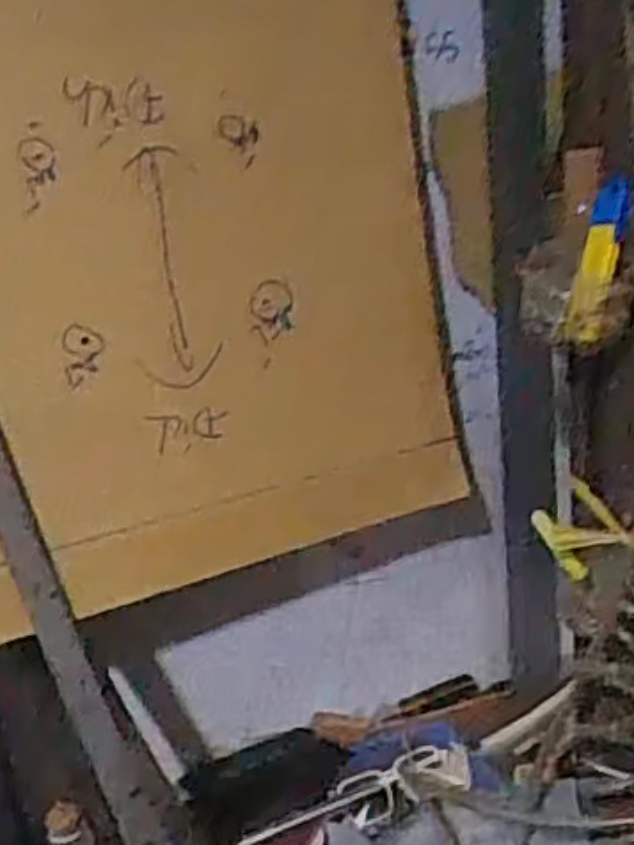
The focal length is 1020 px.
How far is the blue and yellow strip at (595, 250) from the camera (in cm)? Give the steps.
Endpoints: (622, 175), (578, 345)
Physical span ~ 13.5 cm
Span in the image = sqrt((622 - 578)**2 + (345 - 175)**2) = 176 px
Depth = focal length * physical span / span in the image = 1020 * 13.5 / 176 = 78.2 cm
